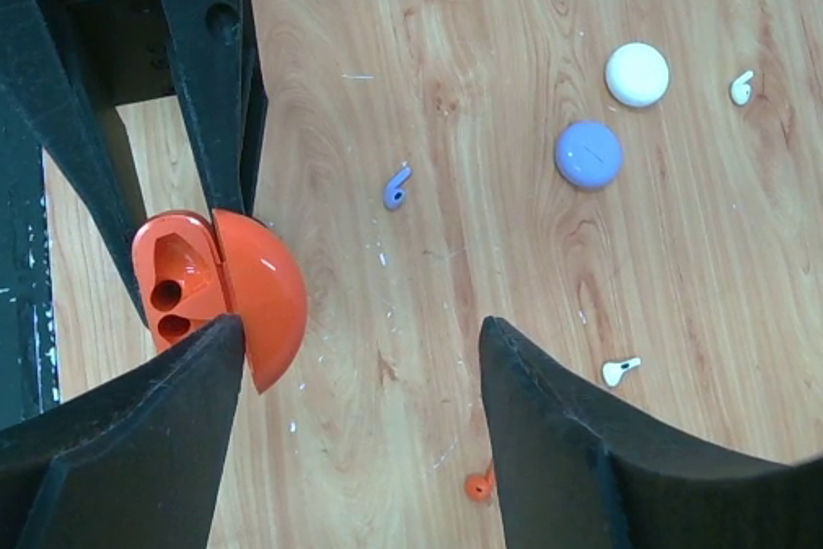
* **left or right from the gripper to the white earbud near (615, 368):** right
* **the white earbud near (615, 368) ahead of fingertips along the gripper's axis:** 14.6 centimetres
